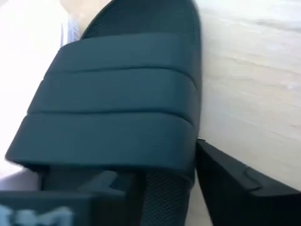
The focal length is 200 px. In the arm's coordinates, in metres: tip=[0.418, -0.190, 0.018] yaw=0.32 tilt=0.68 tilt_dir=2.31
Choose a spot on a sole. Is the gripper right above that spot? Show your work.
Sole: at (190, 169)
Going straight down, the gripper lands at: (170, 149)
Error right in the image ≈ 0.012 m
Error up in the image ≈ -0.011 m
Image right, in the arm's axes = (cos(yaw), sin(yaw)) = (cos(0.32), sin(0.32)) = (0.949, 0.315)
Image up, in the arm's axes = (-sin(yaw), cos(yaw)) = (-0.315, 0.949)
Move = error right × image right + error up × image up = 0.012 × (0.949, 0.315) + (-0.011) × (-0.315, 0.949) = (0.015, -0.007) m
Target = tip + move = (0.418, -0.190) + (0.015, -0.007) = (0.433, -0.197) m
Distance to move = √(0.015² + (-0.007)²) = 0.017 m
Lined up (within 0.02 m)? 0.017 < 0.02, so yes
